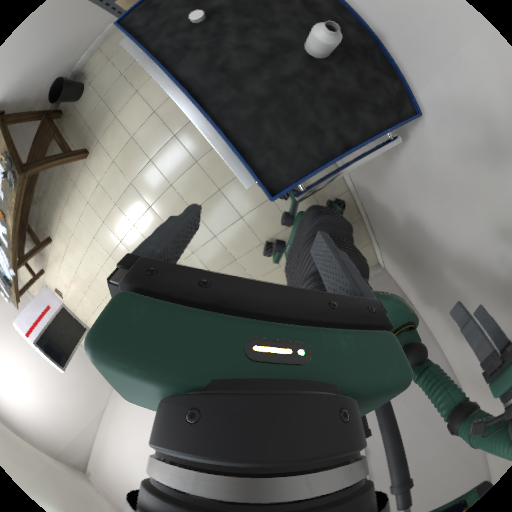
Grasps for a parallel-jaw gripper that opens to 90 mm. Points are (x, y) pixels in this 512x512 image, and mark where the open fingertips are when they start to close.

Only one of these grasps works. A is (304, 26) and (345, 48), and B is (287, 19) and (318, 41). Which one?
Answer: A

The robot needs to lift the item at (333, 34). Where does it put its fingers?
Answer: [[303, 26], [346, 47]]

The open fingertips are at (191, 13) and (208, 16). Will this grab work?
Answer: Yes

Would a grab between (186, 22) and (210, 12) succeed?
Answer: Yes

